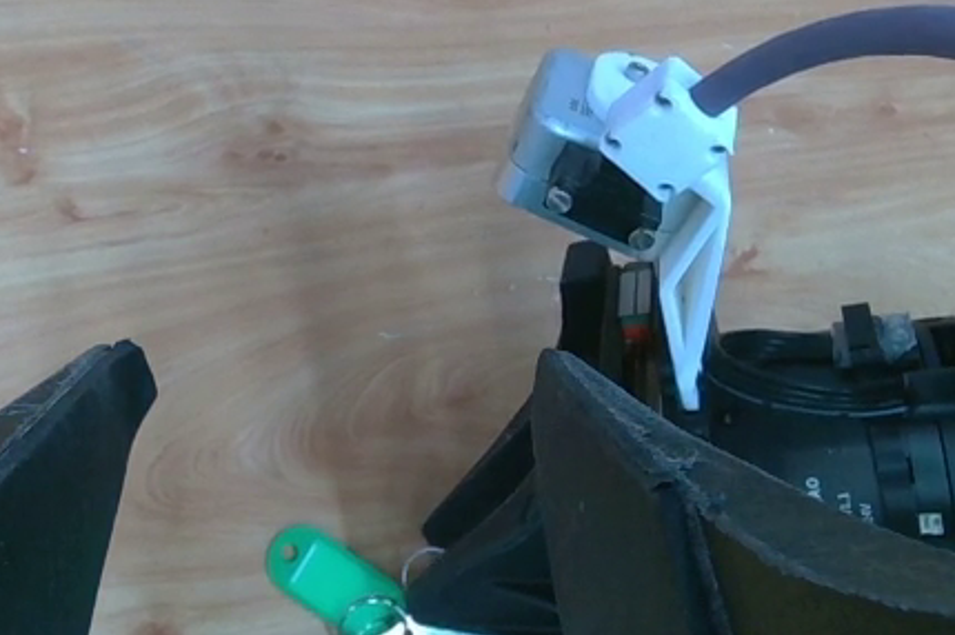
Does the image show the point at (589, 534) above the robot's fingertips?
No.
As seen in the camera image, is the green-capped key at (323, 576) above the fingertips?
No.
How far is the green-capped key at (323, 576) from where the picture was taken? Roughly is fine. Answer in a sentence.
I'd estimate 12 inches.
